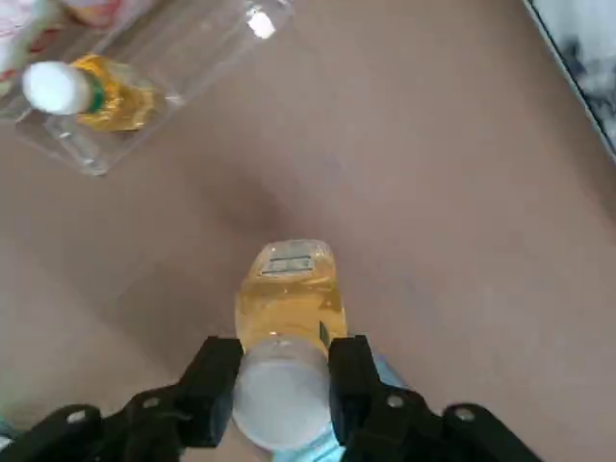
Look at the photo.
Q1. Is it the spot at (287, 108) or the spot at (137, 355) that's farther from the camera? Use a full sentence.
A1. Of the two, the spot at (287, 108) and the spot at (137, 355), the farther is the spot at (137, 355).

Q2. Is it the spot at (105, 356) or the spot at (577, 90) that's farther from the camera? Use a full sentence.
A2. Of the two, the spot at (105, 356) and the spot at (577, 90), the farther is the spot at (105, 356).

Q3. Depth to the spot at (131, 212), please. Use a full sentence.
A3. In camera coordinates, the spot at (131, 212) has a depth of 0.489 meters.

Q4. How far is the spot at (137, 355) to the spot at (105, 356)? Use a full sentence.
A4. The Euclidean distance from the spot at (137, 355) to the spot at (105, 356) measures 0.046 meters.

Q5. Estimate how far the spot at (577, 90) lies from the spot at (131, 212) in the physical scene. Use a full sentence.
A5. The spot at (577, 90) lies at a distance from the spot at (131, 212) of about 0.586 meters.

Q6. Next, the distance between the spot at (513, 240) and the spot at (287, 108). Use a full sentence.
A6. From the spot at (513, 240) to the spot at (287, 108) it is 0.360 meters.

Q7. Need depth of the spot at (513, 240) from the camera. Use a full sentence.
A7. The spot at (513, 240) lies at roughly 0.521 meters from the camera.

Q8. At what distance from the camera does the spot at (504, 225) appear? Use a full sentence.
A8. The camera is separated from the spot at (504, 225) by 0.515 meters.

